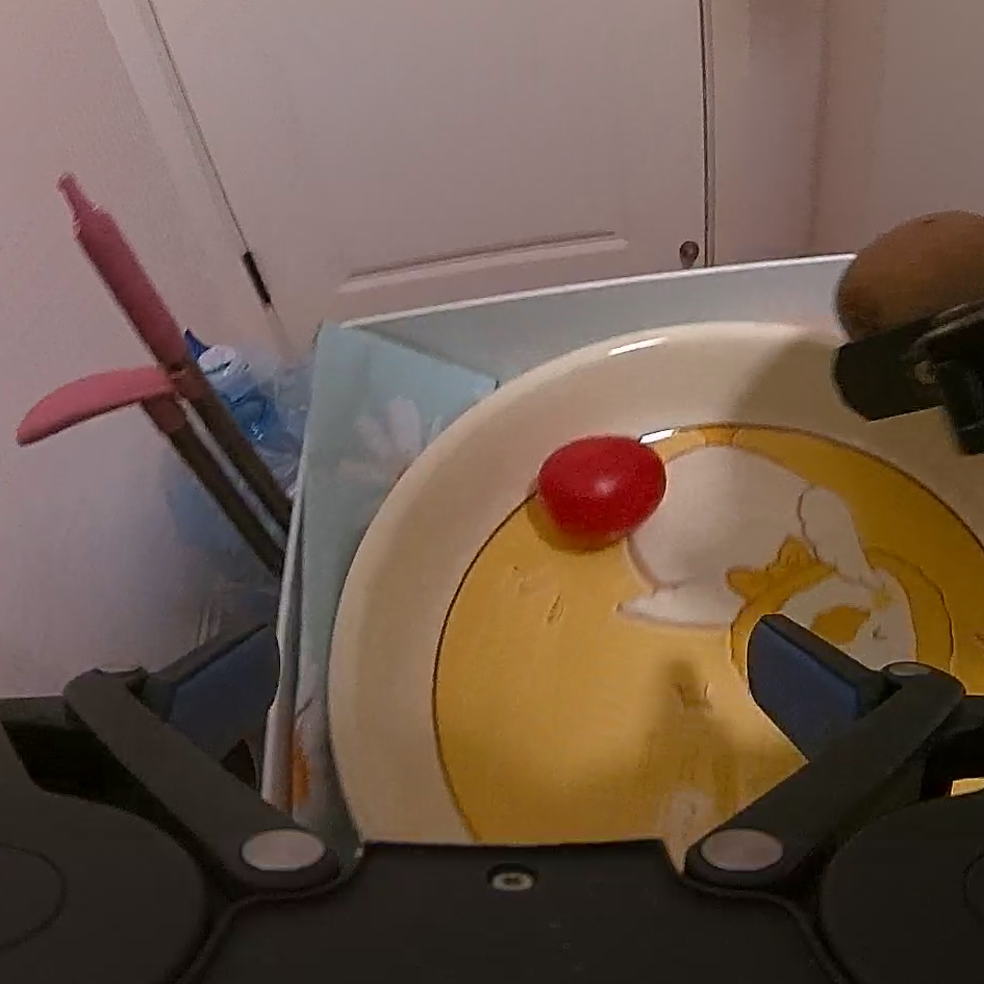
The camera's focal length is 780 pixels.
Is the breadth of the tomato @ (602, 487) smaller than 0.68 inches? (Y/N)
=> N
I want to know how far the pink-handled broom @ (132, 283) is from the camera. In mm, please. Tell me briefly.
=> Along the camera's viewing axis, the pink-handled broom @ (132, 283) is 341 millimetres out.
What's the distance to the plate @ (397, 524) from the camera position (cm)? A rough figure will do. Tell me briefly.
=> In camera coordinates, the plate @ (397, 524) has a depth of 21 centimetres.
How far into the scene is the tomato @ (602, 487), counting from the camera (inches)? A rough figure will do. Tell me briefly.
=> The distance between the lens and the tomato @ (602, 487) is 8 inches.
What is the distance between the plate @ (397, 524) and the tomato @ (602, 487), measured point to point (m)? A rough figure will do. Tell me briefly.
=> The distance from the plate @ (397, 524) to the tomato @ (602, 487) is 0.06 metres.
